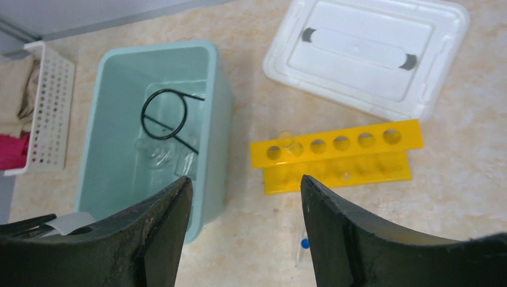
Measured from the gripper's fingertips, which is farther: the teal bin located at (178, 66) or the lid located at (363, 52)?
The lid.

Compared to the teal bin located at (178, 66), is the yellow holed rack located at (303, 152) more to the left or to the right in this photo?
Right.

Does the yellow holed rack located at (303, 152) need to move down or up in the image so that it reaches the teal bin located at (178, 66)?
Up.

